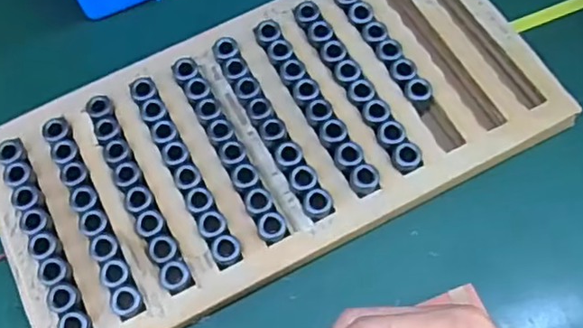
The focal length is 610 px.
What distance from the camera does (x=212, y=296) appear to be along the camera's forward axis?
0.36 meters

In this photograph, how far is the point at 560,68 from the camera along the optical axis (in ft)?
1.44

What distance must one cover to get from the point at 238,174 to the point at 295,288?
7.8 centimetres

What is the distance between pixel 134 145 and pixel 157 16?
127mm

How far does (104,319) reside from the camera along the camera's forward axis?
35.2cm

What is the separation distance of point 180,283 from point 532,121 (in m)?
0.24

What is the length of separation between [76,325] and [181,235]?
77 mm

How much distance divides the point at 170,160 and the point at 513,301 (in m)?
0.22

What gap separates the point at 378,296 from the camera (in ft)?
1.24

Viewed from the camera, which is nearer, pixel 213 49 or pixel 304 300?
pixel 304 300

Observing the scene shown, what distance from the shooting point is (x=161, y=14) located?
46.7 centimetres

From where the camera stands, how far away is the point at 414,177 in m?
0.38

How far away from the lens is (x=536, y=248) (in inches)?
15.26

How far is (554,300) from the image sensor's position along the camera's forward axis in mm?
375

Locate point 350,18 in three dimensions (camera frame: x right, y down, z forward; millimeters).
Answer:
(40, -100, 420)

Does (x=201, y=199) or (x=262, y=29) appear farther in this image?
(x=262, y=29)

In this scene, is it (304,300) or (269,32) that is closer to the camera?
(304,300)

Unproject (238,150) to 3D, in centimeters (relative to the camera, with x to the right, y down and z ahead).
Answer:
(-3.3, -0.9, 38.3)

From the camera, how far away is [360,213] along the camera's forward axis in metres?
0.37

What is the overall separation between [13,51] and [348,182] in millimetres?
279

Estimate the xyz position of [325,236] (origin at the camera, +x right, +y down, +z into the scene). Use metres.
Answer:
(0.020, 0.043, 0.370)
